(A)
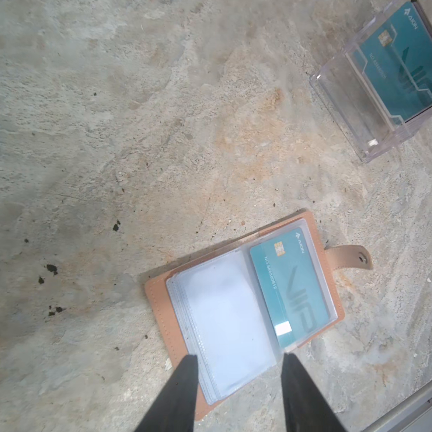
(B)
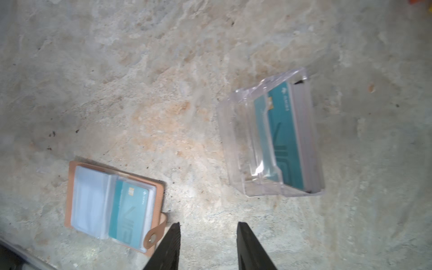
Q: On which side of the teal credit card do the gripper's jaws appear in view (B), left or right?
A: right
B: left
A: A: right
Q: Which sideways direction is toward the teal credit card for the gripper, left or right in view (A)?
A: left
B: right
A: B: right
